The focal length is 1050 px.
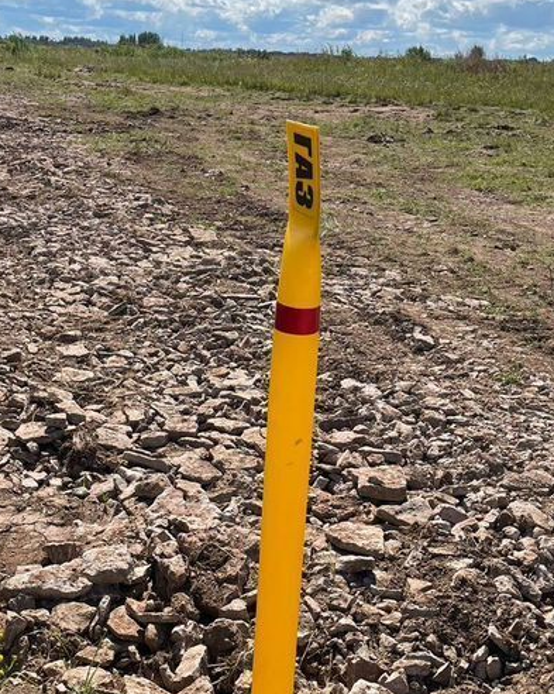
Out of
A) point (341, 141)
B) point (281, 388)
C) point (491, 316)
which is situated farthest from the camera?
point (341, 141)

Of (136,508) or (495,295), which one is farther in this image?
(495,295)

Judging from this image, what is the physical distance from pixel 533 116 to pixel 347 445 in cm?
1466

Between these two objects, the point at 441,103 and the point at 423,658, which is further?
the point at 441,103

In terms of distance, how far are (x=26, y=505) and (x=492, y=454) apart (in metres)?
2.08

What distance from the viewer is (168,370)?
5679 millimetres

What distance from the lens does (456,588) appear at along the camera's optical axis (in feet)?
12.2

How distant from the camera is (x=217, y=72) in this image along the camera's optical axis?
1040 inches

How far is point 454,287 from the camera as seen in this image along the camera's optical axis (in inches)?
298

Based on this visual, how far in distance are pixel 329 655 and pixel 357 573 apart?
0.50m

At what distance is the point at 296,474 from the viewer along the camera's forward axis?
2.36 m

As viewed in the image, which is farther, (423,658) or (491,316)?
(491,316)

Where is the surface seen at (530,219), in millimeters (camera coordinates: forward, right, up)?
(10125, 2435, 1227)

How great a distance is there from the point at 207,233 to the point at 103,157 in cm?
422

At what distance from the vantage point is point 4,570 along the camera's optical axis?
3611 millimetres

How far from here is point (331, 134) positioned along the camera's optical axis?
630 inches

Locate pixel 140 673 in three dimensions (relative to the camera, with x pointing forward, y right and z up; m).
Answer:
(3.22, -0.42, -1.00)

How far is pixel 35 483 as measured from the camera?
434 centimetres

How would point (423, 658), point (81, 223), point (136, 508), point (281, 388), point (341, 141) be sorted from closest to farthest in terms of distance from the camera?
1. point (281, 388)
2. point (423, 658)
3. point (136, 508)
4. point (81, 223)
5. point (341, 141)

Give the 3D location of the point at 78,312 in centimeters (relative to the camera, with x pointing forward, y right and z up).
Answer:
(661, -126, 22)

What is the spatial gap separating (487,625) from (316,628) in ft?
1.88

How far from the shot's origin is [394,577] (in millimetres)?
3787

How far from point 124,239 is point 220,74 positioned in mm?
18005
